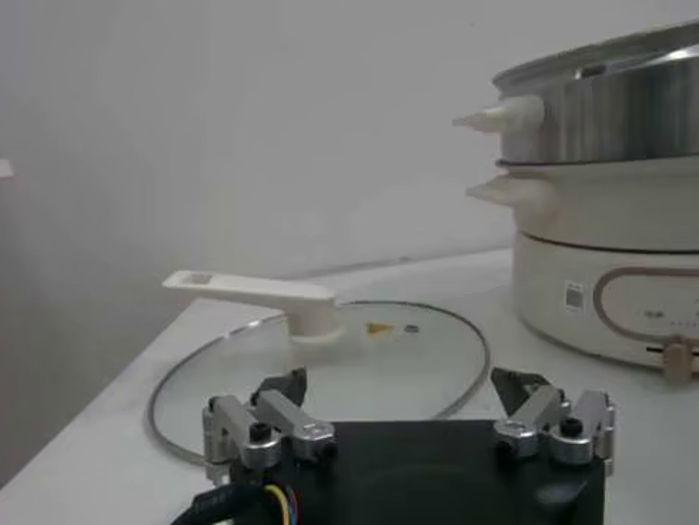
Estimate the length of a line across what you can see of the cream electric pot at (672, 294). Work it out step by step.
Actual size ≈ 20.4 cm
Edge pixels: (641, 33), (659, 367)
Size in pixels = √((659 − 641)² + (367 − 33)²) = 334 px
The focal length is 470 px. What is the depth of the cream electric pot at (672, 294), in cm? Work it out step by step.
Distance from the camera = focal length × actual size / size in pixels = 470 × 20.4 / 334 = 28.7 cm
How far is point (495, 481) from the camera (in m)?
0.137
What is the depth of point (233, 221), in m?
0.705
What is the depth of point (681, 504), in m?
0.219
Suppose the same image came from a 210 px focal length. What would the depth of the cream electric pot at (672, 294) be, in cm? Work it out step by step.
Distance from the camera = focal length × actual size / size in pixels = 210 × 20.4 / 334 = 12.8 cm
